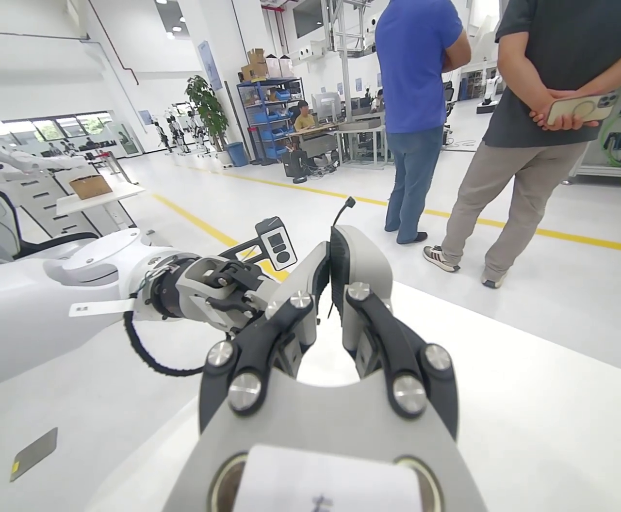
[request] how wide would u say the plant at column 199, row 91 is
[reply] 1.7 feet
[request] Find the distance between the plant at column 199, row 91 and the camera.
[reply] 14.8 feet
